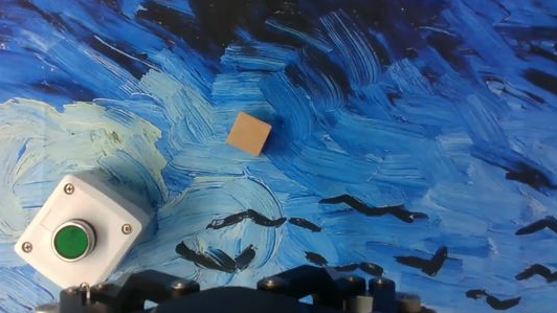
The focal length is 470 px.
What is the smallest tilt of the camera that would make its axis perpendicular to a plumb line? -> 83°
